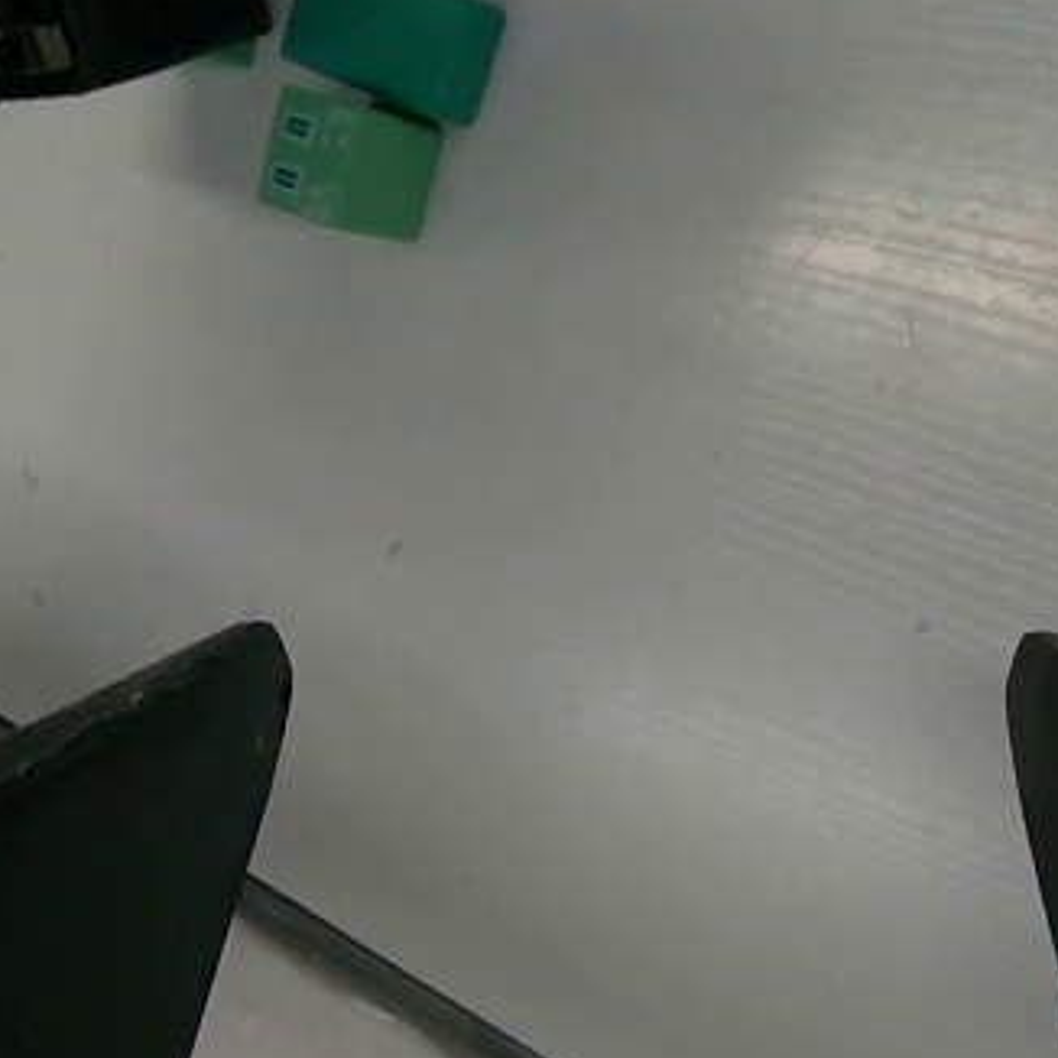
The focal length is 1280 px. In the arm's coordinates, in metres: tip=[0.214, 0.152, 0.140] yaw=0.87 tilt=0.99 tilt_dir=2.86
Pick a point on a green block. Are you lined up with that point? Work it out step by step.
Green block: pixel (413, 40)
Going straight down, the gripper lands at: (995, 592)
Offset right in the image ≈ -0.138 m
Offset up in the image ≈ 0.130 m
Image right, in the arm's axes = (cos(yaw), sin(yaw)) = (cos(0.87), sin(0.87)) = (0.645, 0.764)
Image up, in the arm's axes = (-sin(yaw), cos(yaw)) = (-0.764, 0.645)
Move = offset right × image right + offset up × image up = -0.138 × (0.645, 0.764) + 0.130 × (-0.764, 0.645) = (-0.188, -0.022) m
Goal = tip + move = (0.214, 0.152) + (-0.188, -0.022) = (0.026, 0.130) m
Distance to move = √((-0.188)² + (-0.022)²) = 0.189 m
Lined up (within 0.02 m)? 0.189 ≥ 0.02, so no
